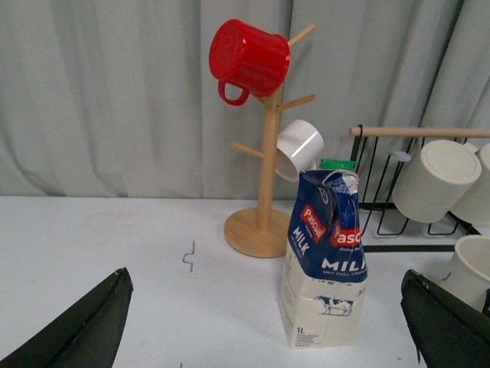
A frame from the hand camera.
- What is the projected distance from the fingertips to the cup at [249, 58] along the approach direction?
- 0.294 m
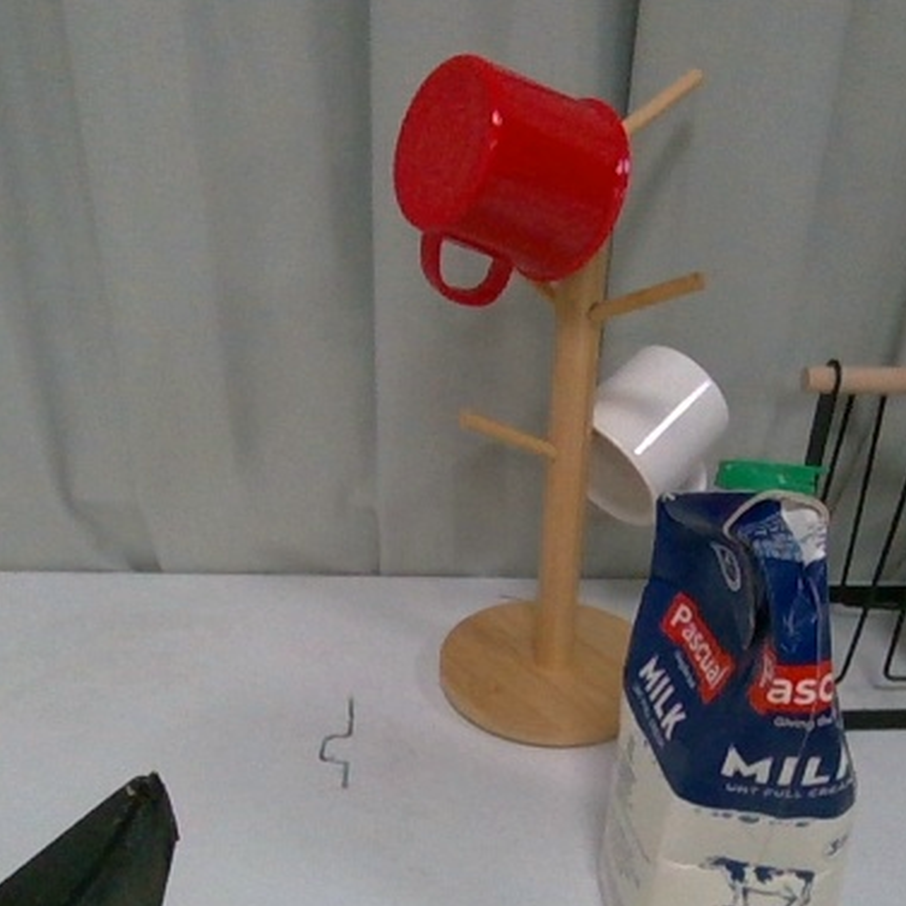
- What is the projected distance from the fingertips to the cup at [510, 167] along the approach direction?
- 0.294 m
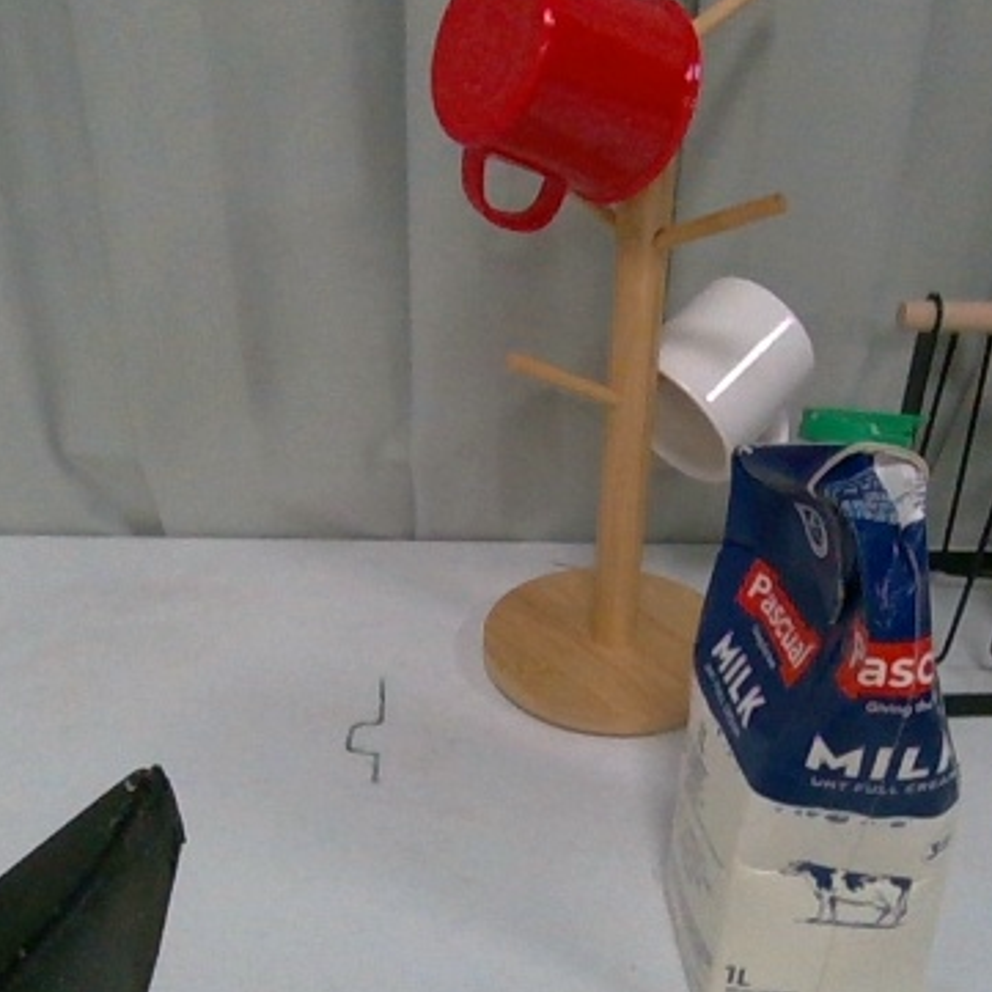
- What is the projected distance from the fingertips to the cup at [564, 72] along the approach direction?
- 0.294 m
